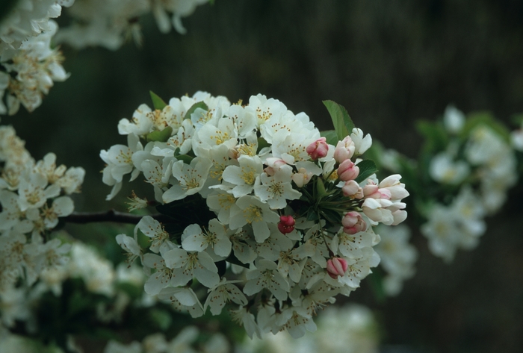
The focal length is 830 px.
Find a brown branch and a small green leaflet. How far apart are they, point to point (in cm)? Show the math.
Brown branch: pixel (109, 217), depth: about 54.0 cm
Small green leaflet: pixel (339, 119), depth: about 48.8 cm
Difference across the image: about 15.7 cm
Depth difference = 54.0 - 48.8 = 5.2 cm
Straight-line distance = sqrt(difference across the image^2 + depth difference^2) = sqrt(15.7^2 + 5.2^2) = 16.5 cm
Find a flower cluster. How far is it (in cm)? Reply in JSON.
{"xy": [250, 208], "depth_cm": 46.0}
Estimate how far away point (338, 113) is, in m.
0.489
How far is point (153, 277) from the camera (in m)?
0.484
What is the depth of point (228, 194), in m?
0.464
